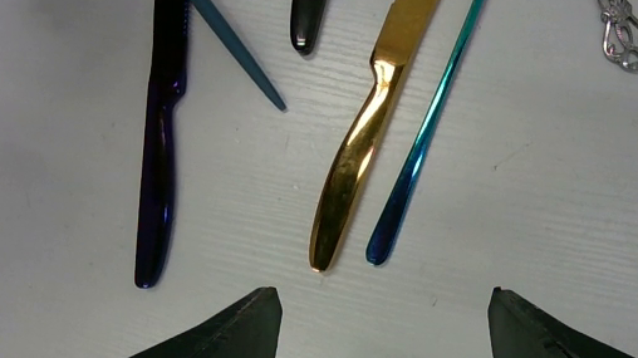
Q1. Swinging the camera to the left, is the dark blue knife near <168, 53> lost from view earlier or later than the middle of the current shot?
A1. Later.

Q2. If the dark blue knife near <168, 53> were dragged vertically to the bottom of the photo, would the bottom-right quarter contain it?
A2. No.

